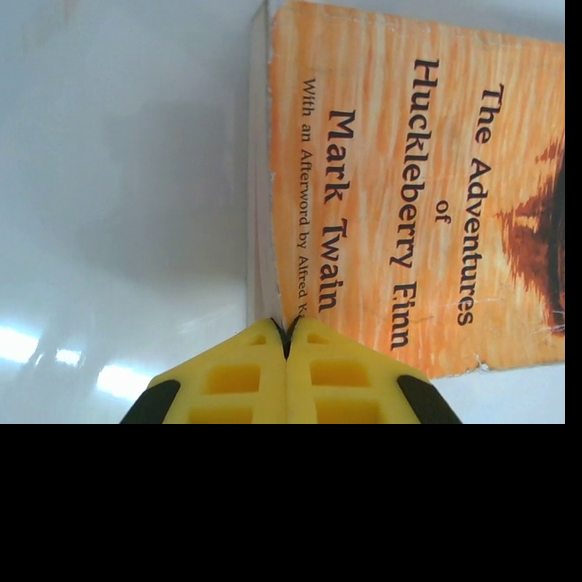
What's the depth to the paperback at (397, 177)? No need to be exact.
9cm
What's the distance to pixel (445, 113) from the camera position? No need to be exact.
9cm
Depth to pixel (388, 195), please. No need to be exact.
9cm
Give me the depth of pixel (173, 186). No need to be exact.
10cm
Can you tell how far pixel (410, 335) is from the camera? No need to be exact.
10cm
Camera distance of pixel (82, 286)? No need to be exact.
9cm
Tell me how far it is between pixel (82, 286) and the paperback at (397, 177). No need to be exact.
9cm
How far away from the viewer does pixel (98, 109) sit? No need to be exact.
9cm
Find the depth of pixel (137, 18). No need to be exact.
9cm
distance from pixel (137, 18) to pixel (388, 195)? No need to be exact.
8cm
